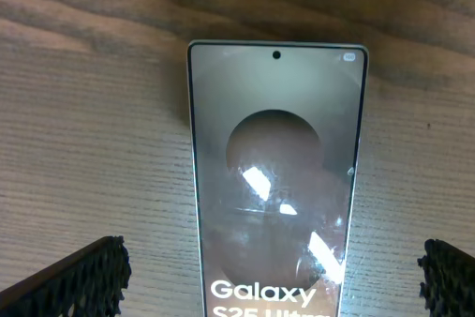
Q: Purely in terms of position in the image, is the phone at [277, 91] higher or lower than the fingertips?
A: higher
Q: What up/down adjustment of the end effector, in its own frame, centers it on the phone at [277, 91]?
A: 1.4 inches up
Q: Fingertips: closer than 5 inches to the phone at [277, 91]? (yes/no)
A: yes
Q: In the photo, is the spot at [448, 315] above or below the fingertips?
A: below
